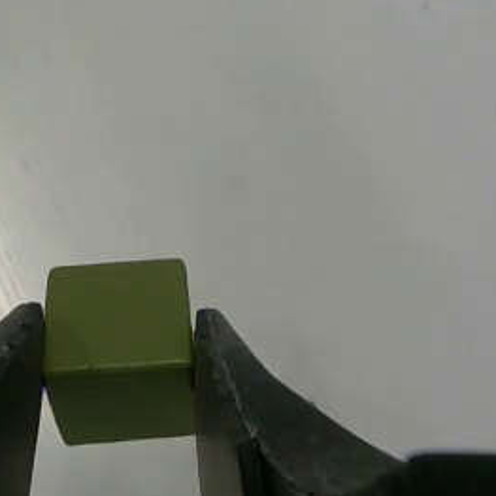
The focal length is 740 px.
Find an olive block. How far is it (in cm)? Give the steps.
Location: (119, 325)
Opposite edges: (113, 264), (122, 439)
Size in the image = sqrt((122 - 113)**2 + (439 - 264)**2) = 175 px
True size ~ 3.8 cm
Distance from the camera = focal length * true size / size in the image = 740 * 3.8 / 175 = 16.1 cm
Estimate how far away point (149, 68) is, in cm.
42.1
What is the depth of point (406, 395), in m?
0.373
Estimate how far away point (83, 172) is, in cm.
39.4
